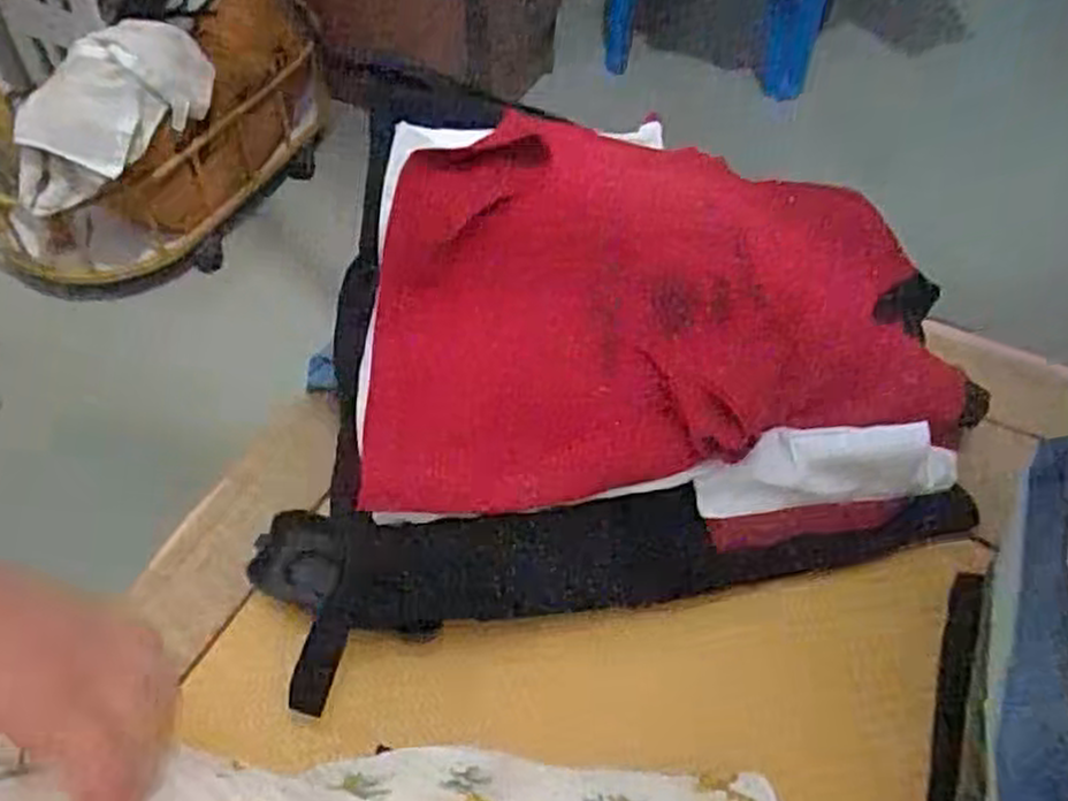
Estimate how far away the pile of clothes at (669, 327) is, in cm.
57.8
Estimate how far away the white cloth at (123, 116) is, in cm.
112.1
